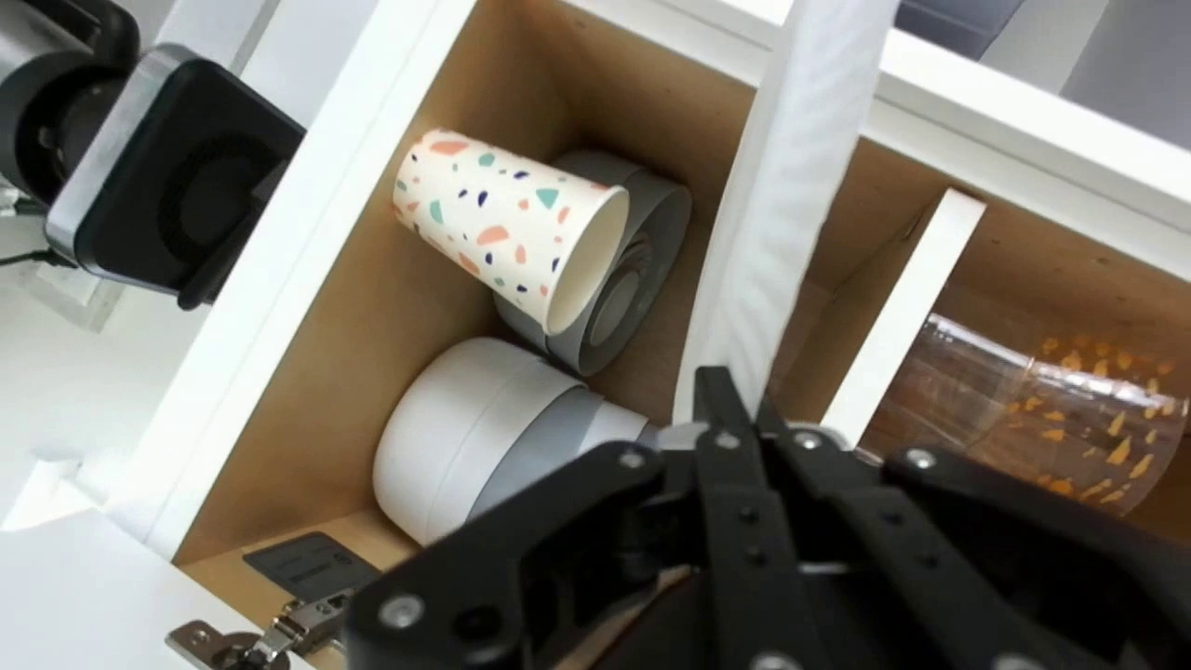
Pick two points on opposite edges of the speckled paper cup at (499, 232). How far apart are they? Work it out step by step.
Physical span ≈ 6.9 cm
Opposite edges: (484, 282), (524, 158)
Span in the image = sqrt((524 - 484)^2 + (282 - 158)^2) = 130 px
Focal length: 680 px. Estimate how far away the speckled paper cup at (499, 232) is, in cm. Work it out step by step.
Distance = focal length * physical span / span in the image = 680 * 6.9 / 130 = 36.1 cm
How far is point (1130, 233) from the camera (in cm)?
30.4
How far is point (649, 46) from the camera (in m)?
0.348
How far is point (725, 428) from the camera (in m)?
0.134
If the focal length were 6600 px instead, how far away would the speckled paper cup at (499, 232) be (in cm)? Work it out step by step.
Distance = focal length * physical span / span in the image = 6600 * 6.9 / 130 = 350.3 cm
